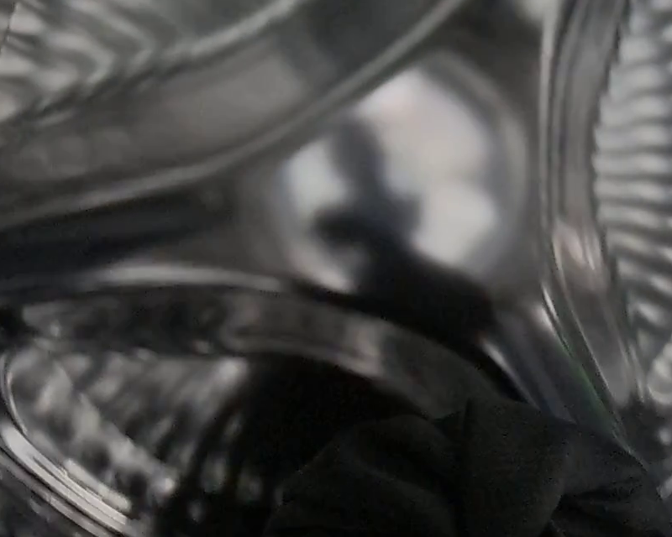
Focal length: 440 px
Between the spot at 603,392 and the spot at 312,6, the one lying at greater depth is the spot at 603,392.
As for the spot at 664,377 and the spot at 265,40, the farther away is the spot at 664,377.
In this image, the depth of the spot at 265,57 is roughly 13.1cm.
